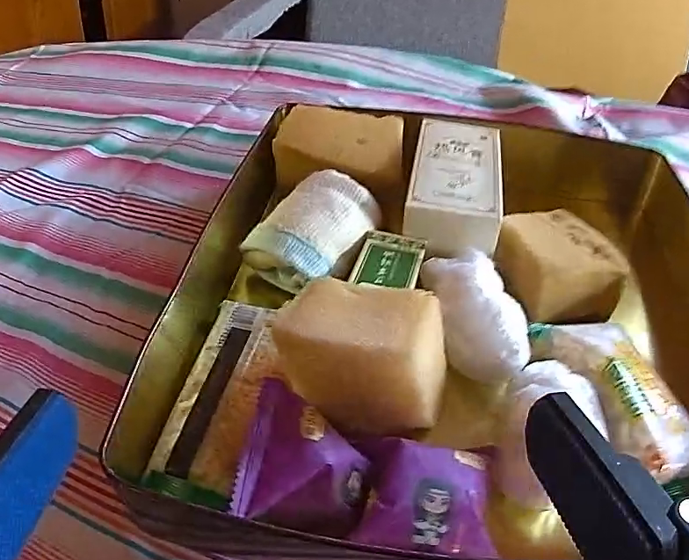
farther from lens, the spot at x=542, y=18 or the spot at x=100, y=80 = the spot at x=542, y=18
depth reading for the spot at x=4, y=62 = 21.9 inches
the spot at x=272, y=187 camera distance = 13.2 inches
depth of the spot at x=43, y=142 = 16.3 inches
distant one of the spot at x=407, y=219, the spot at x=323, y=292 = the spot at x=407, y=219
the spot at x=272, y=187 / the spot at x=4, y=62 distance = 19.7 inches
